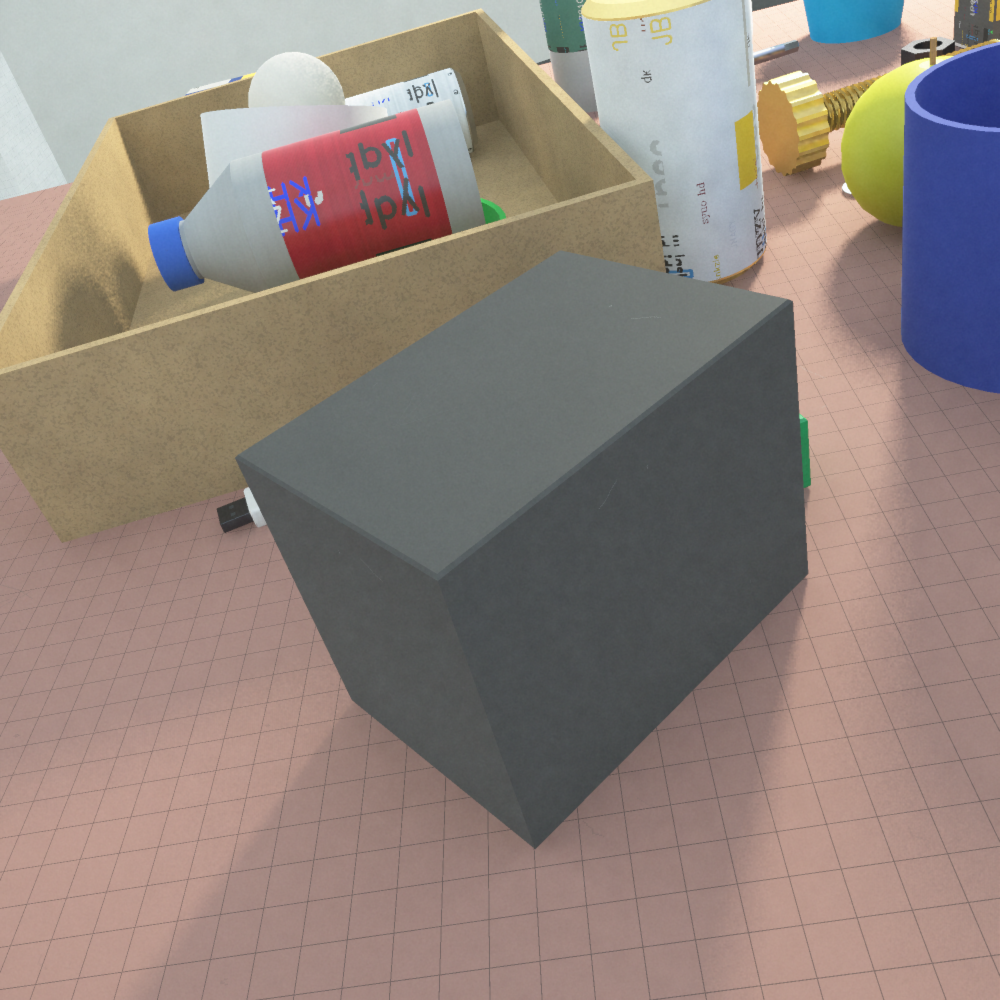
Input: Compute the depth of point 161,324 in camera coordinates. Give it in millimeters.
Output: 355 millimeters
Input: how far is the bottle at pixel 325,204 from the box at pixel 547,521 in real life
Give it in millimeters.
Output: 257 millimeters
Input: Looking at this photo, what's the depth of point 163,164 (millimeters)?
Output: 677 millimeters
Input: I want the one farther from the camera, the bottle at pixel 325,204 or the box at pixel 547,521.
Output: the bottle
Input: what's the gap in depth from point 216,926 to point 248,79
Give it in millimeters.
Output: 414 millimeters
